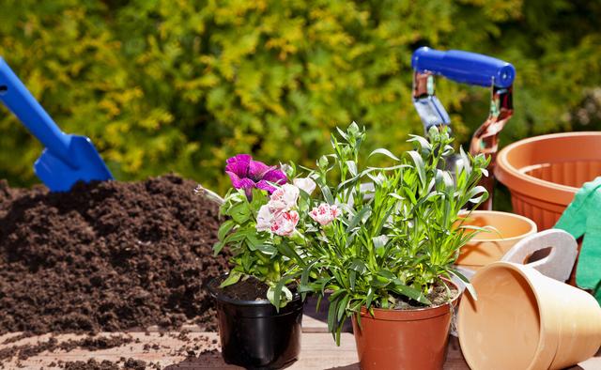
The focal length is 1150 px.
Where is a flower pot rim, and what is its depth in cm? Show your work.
Location: (414, 311)
Edges: (362, 316), (458, 300)
Span in pixels = √((458 − 362)² + (316 − 300)²) = 97 px
Real span ≈ 10.6 cm
Depth = focal length × real span / span in pixels = 1150 × 10.6 / 97 = 125.7 cm
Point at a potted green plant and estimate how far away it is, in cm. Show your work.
Location: (261, 265)
Edges: (257, 366), (265, 165)
Span in pixels = √((265 − 257)² + (366 − 165)²) = 201 px
Real span ≈ 23.0 cm
Depth = focal length × real span / span in pixels = 1150 × 23.0 / 201 = 131.6 cm
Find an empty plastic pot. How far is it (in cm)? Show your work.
Location: (492, 238)
Edges: (455, 262), (525, 217)
Span in pixels = √((525 − 455)² + (262 − 217)²) = 83 px
Real span ≈ 10.1 cm
Depth = focal length × real span / span in pixels = 1150 × 10.1 / 83 = 139.9 cm
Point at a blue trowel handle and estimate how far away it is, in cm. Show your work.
Location: (464, 67)
Edges: (411, 57), (515, 76)
Span in pixels = √((515 − 411)² + (76 − 57)²) = 106 px
Real span ≈ 14.0 cm
Depth = focal length × real span / span in pixels = 1150 × 14.0 / 106 = 151.9 cm
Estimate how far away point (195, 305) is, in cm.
149.2
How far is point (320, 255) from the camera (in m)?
1.274
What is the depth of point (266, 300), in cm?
130.5
